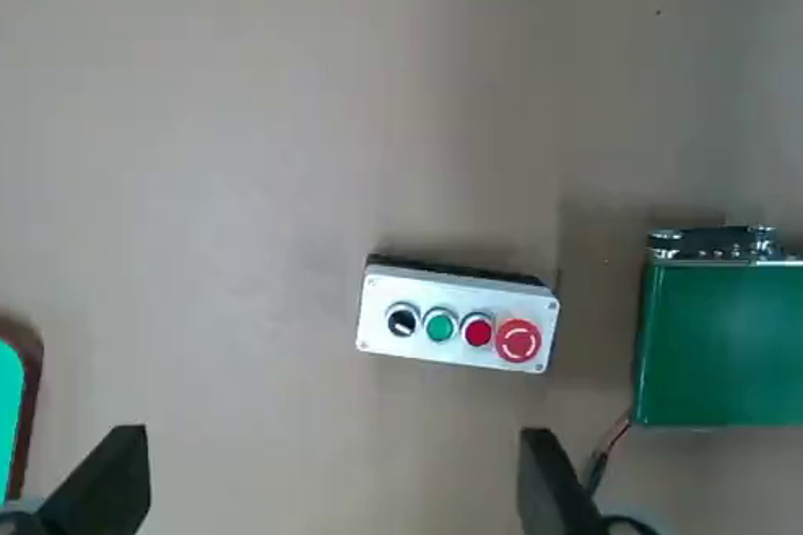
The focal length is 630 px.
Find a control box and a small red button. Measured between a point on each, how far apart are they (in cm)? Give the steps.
Control box: pixel (425, 313), depth ~ 54.9 cm
Small red button: pixel (519, 339), depth ~ 53.7 cm
Difference across the image ~ 8.2 cm
Depth difference = 54.9 - 53.7 = 1.2 cm
Straight-line distance = sqrt(difference across the image**2 + depth difference**2) = sqrt(8.2**2 + 1.2**2) = 8.3 cm
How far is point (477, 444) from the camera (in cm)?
64.7
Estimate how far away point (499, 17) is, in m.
0.555
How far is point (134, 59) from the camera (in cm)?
56.2
